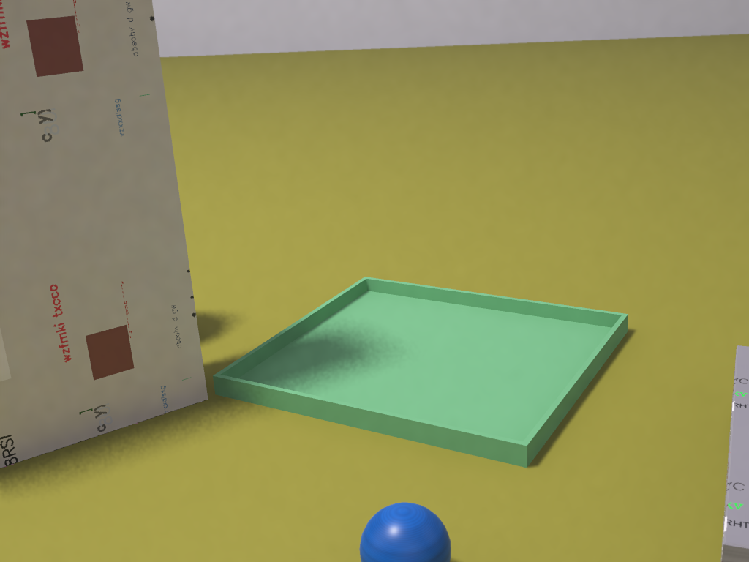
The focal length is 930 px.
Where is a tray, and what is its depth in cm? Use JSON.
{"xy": [432, 366], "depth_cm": 61.0}
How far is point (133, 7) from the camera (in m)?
0.501
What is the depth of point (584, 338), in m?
0.636
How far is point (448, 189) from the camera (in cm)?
103.4
